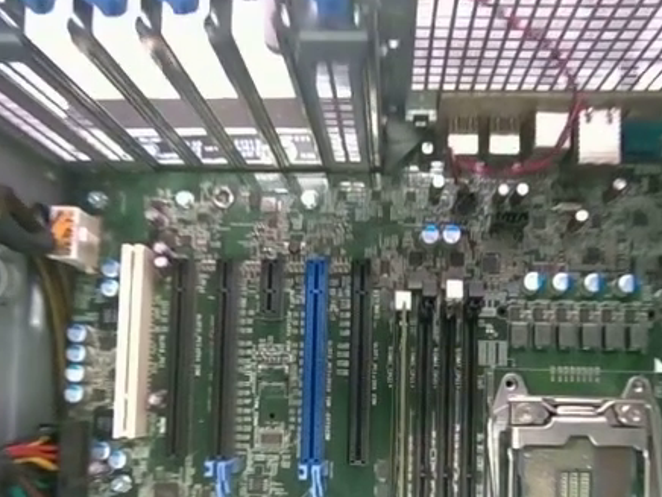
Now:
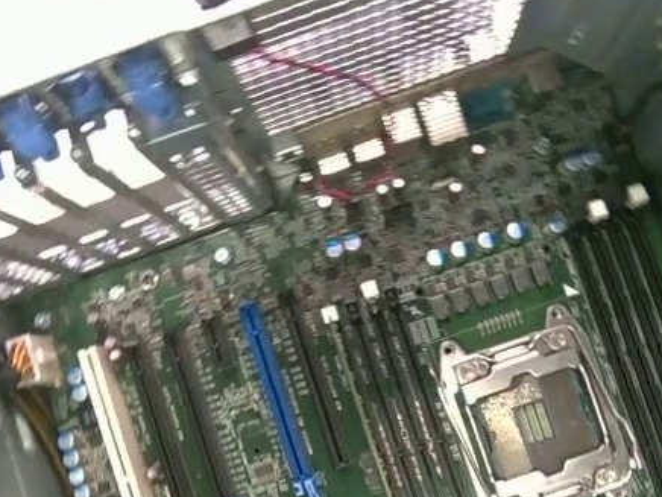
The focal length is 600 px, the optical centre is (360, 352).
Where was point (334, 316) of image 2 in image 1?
[408, 304]
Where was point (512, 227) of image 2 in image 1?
[625, 279]
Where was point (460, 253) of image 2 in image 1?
[561, 286]
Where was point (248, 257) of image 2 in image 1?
[335, 211]
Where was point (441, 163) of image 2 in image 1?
[572, 185]
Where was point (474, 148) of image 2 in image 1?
[616, 181]
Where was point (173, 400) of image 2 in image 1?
[204, 331]
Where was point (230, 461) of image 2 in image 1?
[239, 416]
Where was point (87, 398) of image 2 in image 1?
[115, 297]
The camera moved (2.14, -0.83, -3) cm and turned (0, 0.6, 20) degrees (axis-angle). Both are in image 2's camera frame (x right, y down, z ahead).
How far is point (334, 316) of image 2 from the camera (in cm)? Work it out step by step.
In image 1: (408, 304)
Lens distortion: small
Corrected for the turn = (408, 304) rotated by (0, -0.6, -20) degrees = (383, 292)
Disparity in x = 383 − 334 = 49 px
Pixels from centre = 383 − 360 = 23 px
Depth = (focal length × move right − pixels from centre × move ahead) / disparity = (600 × 2.14 − 23 × (-3)) / 49 = (1284 − (-69)) / 49 = 1353 / 49 = 27.6 cm
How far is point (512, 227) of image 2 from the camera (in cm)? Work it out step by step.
In image 1: (625, 279)
Lens distortion: small
Corrected for the turn = (625, 279) rotated by (0, -0.6, -20) degrees = (577, 195)
Disparity in x = 577 − 512 = 65 px
Pixels from centre = 577 − 360 = 217 px
Depth = (focal length × move right − pixels from centre × move ahead) / disparity = (600 × 2.14 − 217 × (-3)) / 65 = (1284 − (-651)) / 65 = 1935 / 65 = 29.8 cm
